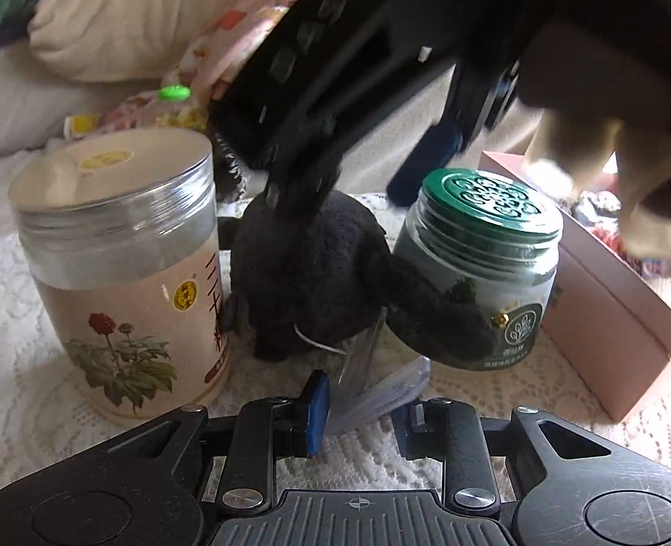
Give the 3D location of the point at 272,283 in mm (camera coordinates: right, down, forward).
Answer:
(-25, 4, 155)

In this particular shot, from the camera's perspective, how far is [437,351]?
0.161 metres

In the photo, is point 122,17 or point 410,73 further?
point 122,17

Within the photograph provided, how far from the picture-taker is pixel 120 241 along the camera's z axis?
10.0 centimetres

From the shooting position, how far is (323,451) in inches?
5.65

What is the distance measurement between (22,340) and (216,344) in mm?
131

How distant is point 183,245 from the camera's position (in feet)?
0.373

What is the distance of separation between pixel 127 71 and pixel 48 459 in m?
0.793

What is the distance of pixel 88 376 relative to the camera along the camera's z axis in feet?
0.417

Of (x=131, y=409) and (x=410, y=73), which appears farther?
(x=131, y=409)

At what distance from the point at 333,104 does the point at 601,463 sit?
0.099 meters

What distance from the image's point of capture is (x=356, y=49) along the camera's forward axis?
7.1 centimetres

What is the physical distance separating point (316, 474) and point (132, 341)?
0.270ft

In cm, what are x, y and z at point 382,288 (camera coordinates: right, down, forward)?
(1.9, 0.6, 16.1)

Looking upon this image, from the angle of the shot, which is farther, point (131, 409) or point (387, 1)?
point (131, 409)

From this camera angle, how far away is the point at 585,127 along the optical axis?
0.311 feet

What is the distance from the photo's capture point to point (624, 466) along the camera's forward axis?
56 mm

